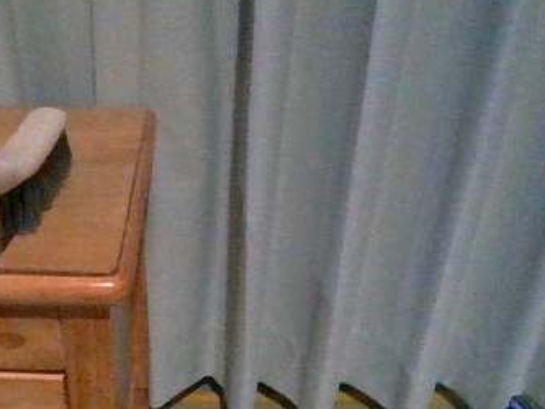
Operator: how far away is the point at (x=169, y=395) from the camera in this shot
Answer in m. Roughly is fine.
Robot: Roughly 1.02 metres
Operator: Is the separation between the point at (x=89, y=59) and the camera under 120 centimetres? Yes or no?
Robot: Yes
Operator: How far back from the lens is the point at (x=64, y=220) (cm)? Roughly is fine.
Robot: Roughly 52 centimetres
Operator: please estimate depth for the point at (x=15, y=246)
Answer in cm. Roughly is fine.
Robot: Roughly 48 centimetres
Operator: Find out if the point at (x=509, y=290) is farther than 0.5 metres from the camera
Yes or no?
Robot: Yes
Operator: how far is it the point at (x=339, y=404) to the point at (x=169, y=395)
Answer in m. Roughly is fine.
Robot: Roughly 0.28 metres
